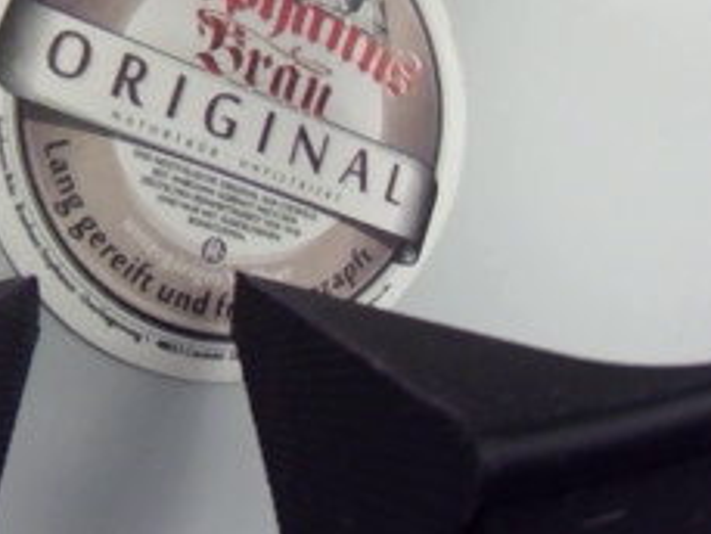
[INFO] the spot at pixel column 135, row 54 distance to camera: 0.11m
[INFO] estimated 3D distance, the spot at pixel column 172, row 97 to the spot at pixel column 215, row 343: 0.05m
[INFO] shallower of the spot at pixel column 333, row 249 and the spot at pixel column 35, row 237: The spot at pixel column 35, row 237
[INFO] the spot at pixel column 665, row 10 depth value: 0.20m
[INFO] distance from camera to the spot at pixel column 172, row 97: 0.12m
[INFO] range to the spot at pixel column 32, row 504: 0.11m
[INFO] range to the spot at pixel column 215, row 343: 0.13m
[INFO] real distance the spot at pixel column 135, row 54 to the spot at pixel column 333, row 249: 0.05m
